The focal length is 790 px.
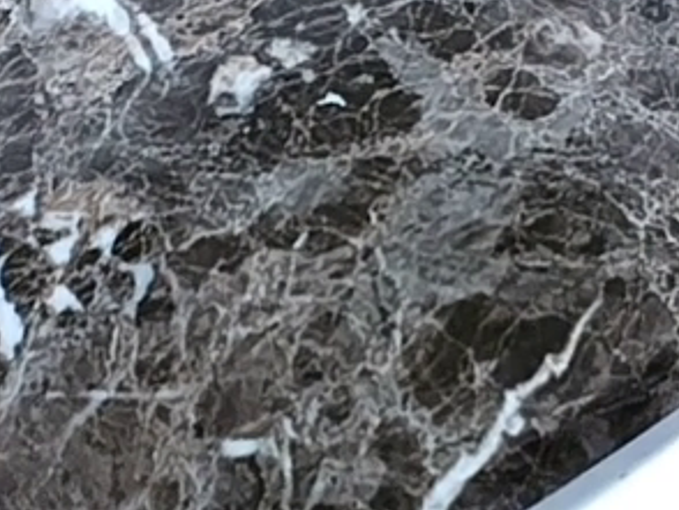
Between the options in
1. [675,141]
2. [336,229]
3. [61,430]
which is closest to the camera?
[61,430]

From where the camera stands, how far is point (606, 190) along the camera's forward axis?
188 millimetres

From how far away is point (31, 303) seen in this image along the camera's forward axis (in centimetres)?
16.0

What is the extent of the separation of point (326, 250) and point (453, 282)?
0.096ft

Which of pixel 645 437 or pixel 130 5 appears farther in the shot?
pixel 130 5

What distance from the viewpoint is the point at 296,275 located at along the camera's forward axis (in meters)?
0.170

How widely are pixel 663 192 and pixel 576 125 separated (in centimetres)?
2.9

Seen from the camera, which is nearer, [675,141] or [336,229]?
[336,229]

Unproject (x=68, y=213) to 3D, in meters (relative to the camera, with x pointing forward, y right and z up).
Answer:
(0.167, -0.059, 0.009)

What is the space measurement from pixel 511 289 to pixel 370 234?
3.4 cm

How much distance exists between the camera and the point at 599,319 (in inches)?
7.00

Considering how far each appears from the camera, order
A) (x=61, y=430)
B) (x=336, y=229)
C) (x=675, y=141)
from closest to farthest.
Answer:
(x=61, y=430)
(x=336, y=229)
(x=675, y=141)

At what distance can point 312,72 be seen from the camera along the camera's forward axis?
0.607 feet

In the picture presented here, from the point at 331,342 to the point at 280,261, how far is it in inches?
0.81

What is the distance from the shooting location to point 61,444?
15.3cm

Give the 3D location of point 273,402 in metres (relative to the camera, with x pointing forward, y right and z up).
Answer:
(0.162, -0.014, -0.030)

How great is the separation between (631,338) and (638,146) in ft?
0.168

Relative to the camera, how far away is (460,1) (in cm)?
19.8

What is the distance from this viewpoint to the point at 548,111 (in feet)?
0.629

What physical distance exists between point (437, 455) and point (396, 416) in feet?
0.040

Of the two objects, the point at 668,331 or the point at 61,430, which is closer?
the point at 61,430

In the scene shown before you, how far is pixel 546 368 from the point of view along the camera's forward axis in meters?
0.172

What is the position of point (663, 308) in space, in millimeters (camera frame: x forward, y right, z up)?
(181, 79, -13)
